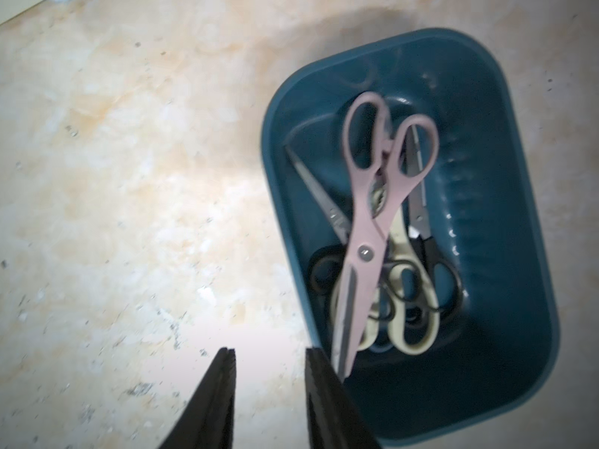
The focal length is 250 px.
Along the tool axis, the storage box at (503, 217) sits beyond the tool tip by 102 mm.
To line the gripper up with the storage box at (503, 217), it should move 171 mm to the right and 8 mm up.
